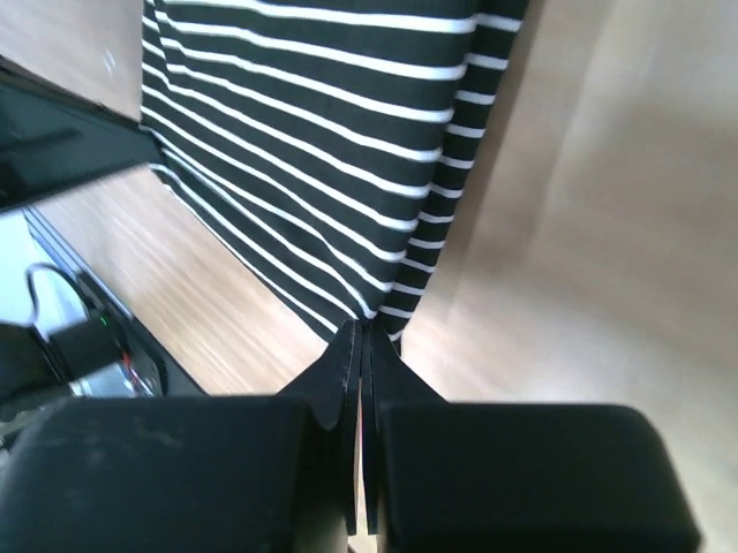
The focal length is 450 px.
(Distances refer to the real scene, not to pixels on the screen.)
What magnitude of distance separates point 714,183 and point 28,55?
1.685 feet

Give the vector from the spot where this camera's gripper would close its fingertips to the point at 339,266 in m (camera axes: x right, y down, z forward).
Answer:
(-0.009, -0.021, 0.015)

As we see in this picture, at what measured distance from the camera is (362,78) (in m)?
0.135

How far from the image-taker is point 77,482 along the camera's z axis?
0.031 meters

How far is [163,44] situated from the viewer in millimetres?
212

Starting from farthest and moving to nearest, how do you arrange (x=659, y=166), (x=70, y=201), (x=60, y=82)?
(x=70, y=201) > (x=60, y=82) > (x=659, y=166)

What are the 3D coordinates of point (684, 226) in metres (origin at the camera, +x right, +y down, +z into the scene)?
(0.079, -0.013, 0.113)

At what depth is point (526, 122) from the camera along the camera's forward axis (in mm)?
130

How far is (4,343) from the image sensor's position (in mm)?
425

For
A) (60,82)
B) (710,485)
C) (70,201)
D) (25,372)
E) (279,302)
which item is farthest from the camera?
(70,201)

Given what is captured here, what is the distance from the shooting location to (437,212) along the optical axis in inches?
5.84

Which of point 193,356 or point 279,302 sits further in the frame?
point 193,356

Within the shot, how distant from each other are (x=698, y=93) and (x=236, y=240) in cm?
17.6

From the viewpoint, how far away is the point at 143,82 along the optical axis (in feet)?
0.753

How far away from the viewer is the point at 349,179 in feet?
0.491

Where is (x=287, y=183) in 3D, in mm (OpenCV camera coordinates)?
(-32, -36, 176)

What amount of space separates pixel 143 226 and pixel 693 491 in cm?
37.7

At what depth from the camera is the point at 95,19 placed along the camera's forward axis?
0.941 feet

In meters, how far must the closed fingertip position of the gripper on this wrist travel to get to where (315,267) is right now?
0.039

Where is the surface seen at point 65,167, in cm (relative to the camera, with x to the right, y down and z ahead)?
(-14.7, -5.2, 21.5)

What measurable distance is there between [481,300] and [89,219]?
448mm

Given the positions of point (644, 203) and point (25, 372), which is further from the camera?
point (25, 372)

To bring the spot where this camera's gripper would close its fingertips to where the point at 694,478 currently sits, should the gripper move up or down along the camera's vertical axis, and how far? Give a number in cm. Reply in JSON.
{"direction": "down", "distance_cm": 4.3}

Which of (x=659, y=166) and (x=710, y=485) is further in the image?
(x=710, y=485)

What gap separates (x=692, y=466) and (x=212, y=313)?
29.4 cm

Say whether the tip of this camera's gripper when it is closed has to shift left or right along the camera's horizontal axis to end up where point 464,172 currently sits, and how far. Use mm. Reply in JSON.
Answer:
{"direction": "right", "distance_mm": 32}
